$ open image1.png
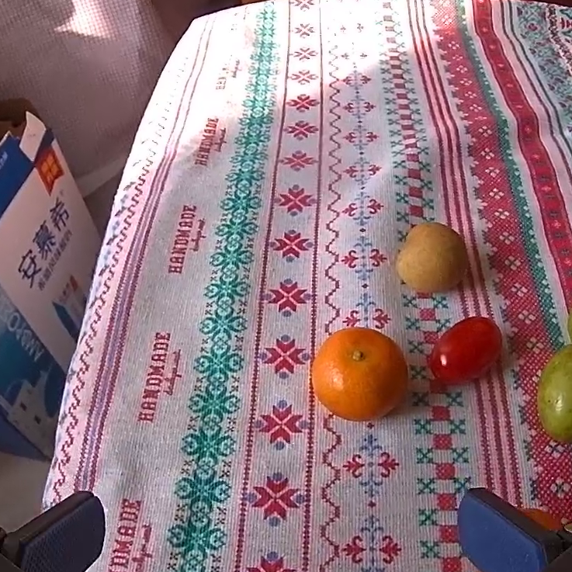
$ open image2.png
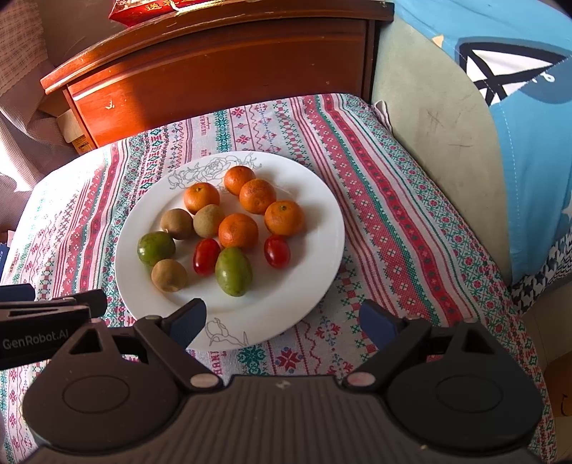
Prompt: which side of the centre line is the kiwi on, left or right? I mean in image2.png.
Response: Left.

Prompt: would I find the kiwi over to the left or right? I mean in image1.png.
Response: Right.

